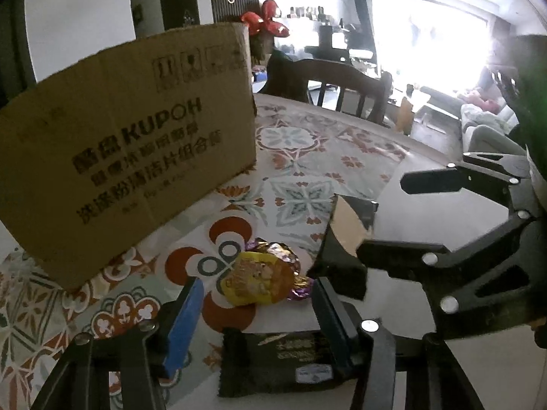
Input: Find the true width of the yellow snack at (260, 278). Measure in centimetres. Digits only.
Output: 3.1
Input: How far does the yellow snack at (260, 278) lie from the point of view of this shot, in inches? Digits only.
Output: 5.1
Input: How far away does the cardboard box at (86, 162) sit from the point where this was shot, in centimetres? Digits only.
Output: 11.4
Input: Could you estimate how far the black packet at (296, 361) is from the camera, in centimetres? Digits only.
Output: 10.2
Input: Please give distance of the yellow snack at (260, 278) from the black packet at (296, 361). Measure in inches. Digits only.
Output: 2.0
